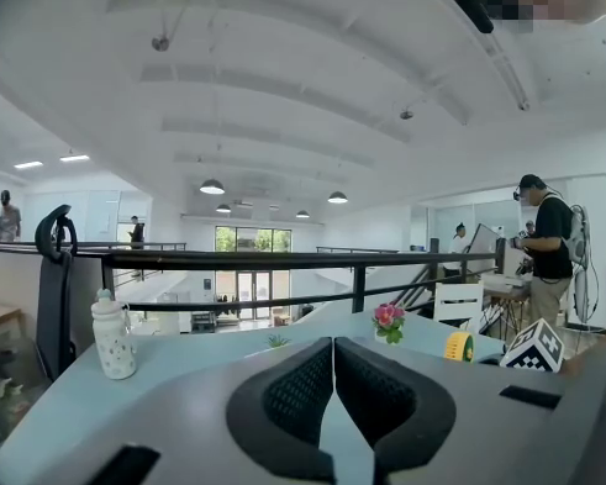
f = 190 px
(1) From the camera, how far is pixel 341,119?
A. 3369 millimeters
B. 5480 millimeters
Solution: A. 3369 millimeters
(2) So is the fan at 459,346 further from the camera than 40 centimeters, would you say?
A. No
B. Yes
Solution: A. No
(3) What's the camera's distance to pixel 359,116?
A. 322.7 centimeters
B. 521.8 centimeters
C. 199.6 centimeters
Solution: A. 322.7 centimeters
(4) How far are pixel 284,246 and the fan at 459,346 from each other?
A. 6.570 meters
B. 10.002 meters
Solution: A. 6.570 meters
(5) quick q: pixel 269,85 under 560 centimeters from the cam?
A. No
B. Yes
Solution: B. Yes
